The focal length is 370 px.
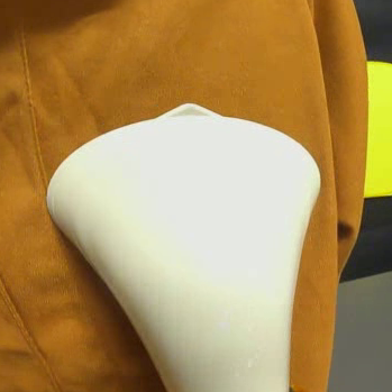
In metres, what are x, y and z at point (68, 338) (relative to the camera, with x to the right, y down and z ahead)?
(-0.060, 0.072, 0.149)

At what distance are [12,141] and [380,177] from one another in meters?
0.75

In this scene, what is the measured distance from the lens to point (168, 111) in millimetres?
133

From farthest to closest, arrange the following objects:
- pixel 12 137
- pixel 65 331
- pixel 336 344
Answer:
pixel 336 344
pixel 65 331
pixel 12 137

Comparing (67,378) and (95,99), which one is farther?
(67,378)

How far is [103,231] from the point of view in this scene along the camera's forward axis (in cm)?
12.2

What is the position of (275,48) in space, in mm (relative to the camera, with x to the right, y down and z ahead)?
(30, -68, 134)

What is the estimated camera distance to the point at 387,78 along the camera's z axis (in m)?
0.64

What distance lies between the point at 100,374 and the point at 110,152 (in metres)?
0.12

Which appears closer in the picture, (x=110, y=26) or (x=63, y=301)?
(x=110, y=26)

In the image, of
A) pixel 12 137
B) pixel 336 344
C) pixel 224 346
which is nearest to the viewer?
pixel 224 346

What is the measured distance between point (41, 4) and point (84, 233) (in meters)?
0.10

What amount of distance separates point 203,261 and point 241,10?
11.1cm

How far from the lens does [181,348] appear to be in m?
0.11

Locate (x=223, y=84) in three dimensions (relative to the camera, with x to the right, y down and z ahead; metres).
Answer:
(0.009, -0.049, 0.134)

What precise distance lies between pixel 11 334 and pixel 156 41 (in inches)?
6.05

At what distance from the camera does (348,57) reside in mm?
149

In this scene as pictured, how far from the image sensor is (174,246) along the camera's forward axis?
11.3cm

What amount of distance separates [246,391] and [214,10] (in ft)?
0.52

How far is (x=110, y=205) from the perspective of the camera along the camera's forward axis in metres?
0.12

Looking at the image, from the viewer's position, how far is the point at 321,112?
0.463 ft

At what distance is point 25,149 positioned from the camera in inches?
5.08
